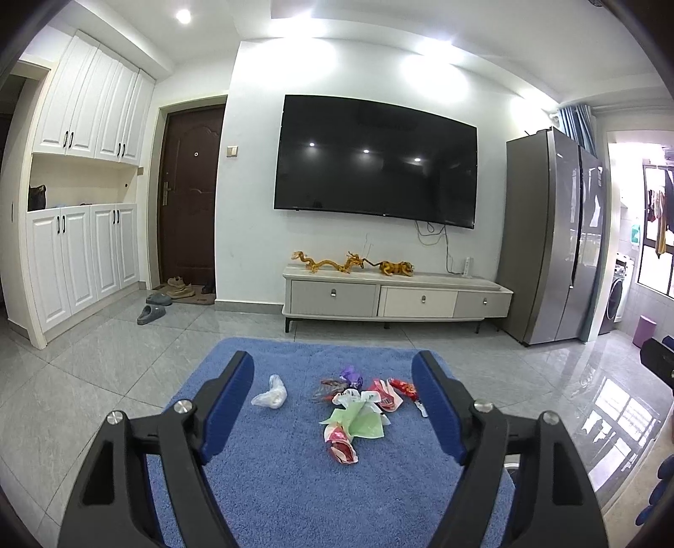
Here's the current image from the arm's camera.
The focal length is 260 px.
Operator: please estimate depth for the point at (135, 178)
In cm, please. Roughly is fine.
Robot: About 197 cm
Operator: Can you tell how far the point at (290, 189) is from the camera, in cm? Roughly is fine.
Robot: About 172 cm
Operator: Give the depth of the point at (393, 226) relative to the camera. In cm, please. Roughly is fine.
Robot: About 190 cm
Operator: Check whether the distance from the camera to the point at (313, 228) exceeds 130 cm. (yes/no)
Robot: Yes
